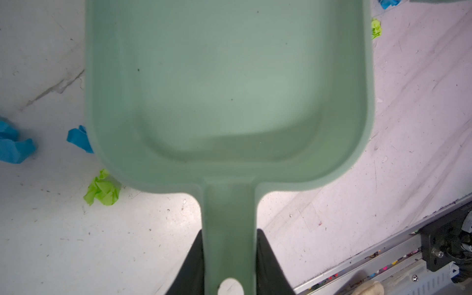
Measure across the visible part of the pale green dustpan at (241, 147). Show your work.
Real size ≈ 12.7 cm
Opposite edges: (92, 147), (363, 147)
Size in the image = 363 - 92 = 271 px
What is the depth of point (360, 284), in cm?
23.7
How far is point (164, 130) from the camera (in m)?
0.107
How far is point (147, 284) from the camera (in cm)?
16.6
